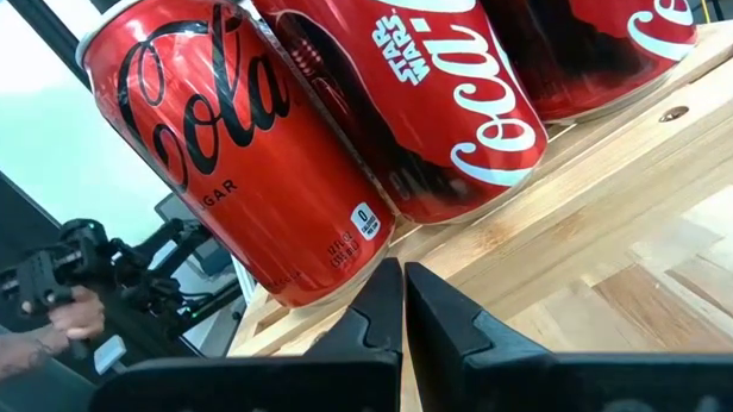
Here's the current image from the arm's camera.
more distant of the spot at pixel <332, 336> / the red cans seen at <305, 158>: red cans seen at <305, 158>
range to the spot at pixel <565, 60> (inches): 5.3
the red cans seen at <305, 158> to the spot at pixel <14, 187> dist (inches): 112.1
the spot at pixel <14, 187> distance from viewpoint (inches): 86.4
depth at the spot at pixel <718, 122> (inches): 4.4
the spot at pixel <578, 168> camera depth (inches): 5.1
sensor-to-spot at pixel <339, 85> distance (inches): 4.9
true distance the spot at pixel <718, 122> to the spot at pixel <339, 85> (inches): 4.5
